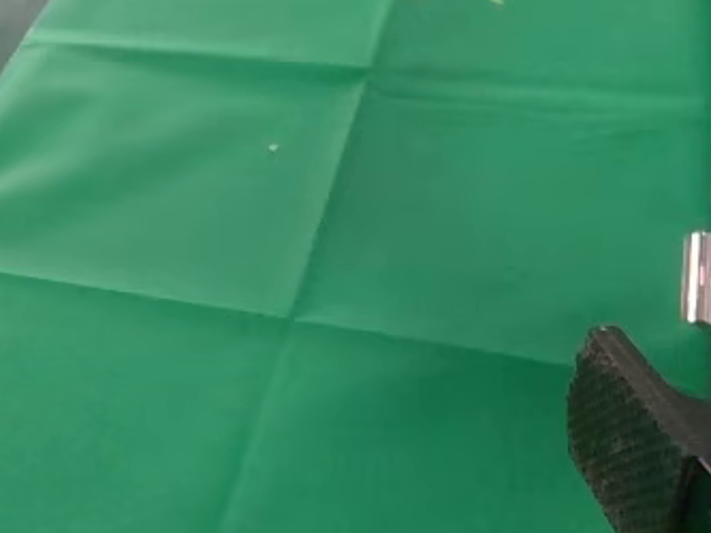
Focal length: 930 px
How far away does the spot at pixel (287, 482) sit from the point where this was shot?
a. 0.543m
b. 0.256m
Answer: a.
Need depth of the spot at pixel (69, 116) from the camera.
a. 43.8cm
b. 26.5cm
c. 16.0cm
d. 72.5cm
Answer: d.
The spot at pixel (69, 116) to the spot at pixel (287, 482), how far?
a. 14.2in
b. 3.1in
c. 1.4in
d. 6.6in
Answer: a.
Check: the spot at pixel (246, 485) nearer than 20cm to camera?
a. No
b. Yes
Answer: a.
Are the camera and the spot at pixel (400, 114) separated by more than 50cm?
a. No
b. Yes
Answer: b.
